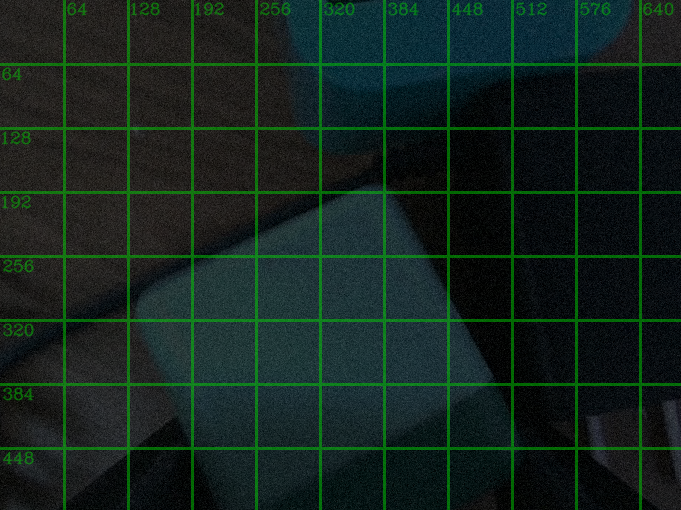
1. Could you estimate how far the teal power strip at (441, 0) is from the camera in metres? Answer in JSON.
{"value_m": 0.076}
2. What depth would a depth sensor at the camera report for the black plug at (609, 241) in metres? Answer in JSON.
{"value_m": 0.077}
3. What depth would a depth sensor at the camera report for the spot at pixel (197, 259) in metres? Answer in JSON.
{"value_m": 0.100}
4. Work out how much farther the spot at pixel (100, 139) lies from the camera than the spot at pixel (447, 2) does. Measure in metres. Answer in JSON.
{"value_m": 0.026}
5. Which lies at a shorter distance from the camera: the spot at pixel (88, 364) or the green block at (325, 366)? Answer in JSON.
{"value": "green block at (325, 366)"}
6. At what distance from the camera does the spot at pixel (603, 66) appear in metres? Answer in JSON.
{"value_m": 0.109}
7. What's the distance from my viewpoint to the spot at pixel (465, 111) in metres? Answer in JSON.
{"value_m": 0.089}
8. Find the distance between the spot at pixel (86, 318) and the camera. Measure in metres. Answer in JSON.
{"value_m": 0.098}
